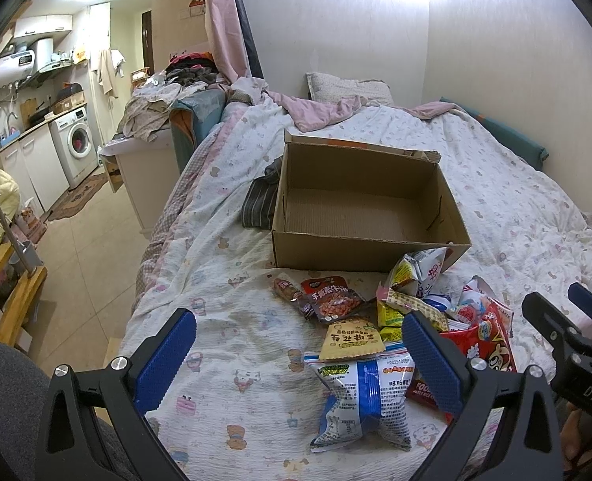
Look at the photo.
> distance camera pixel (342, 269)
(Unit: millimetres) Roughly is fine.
Around 349 millimeters.
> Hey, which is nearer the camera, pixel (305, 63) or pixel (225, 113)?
The nearer one is pixel (225, 113).
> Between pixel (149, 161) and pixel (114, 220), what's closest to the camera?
The closer one is pixel (149, 161).
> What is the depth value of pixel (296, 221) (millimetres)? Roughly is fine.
Pixel (296, 221) sits about 416 millimeters away.
